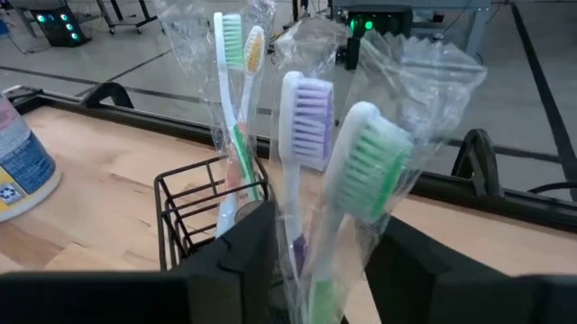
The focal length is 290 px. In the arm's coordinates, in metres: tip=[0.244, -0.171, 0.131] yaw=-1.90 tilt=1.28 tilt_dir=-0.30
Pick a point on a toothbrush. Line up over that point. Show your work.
Toothbrush: at (373, 145)
Going straight down, the gripper lands at: (317, 212)
Offset right in the image ≈ 0.014 m
Offset up in the image ≈ -0.014 m (measured parallel to the ground, though from here the point appears above the landing spot)
Image right, in the arm's axes = (cos(yaw), sin(yaw)) = (cos(-1.90), sin(-1.90)) = (-0.323, -0.946)
Image up, in the arm's axes = (-sin(yaw), cos(yaw)) = (0.946, -0.323)
Move = offset right × image right + offset up × image up = 0.014 × (-0.323, -0.946) + (-0.014) × (0.946, -0.323) = (-0.018, -0.009) m
Goal = tip + move = (0.244, -0.171) + (-0.018, -0.009) = (0.226, -0.180) m
Distance to move = √((-0.018)² + (-0.009)²) = 0.02012 m
Lined up already (within 0.02 m)? 0.02012 ≥ 0.02, so no
